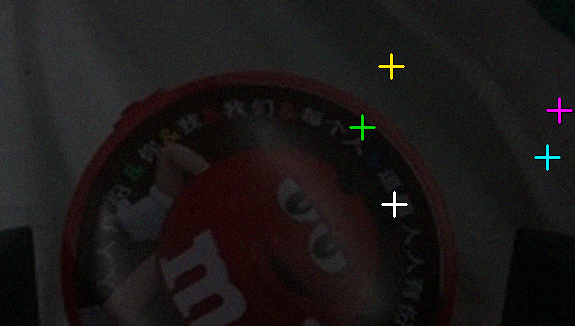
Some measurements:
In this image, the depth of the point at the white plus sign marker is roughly one hundred six millimetres.
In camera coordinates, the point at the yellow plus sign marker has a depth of one hundred ninety-six millimetres.
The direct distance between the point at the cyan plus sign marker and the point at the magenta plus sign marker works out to nine millimetres.
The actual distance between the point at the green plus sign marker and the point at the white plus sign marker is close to fourteen millimetres.
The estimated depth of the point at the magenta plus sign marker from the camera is one hundred two millimetres.
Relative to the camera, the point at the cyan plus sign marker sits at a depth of one hundred eight millimetres.
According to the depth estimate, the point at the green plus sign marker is one hundred ten millimetres from the camera.
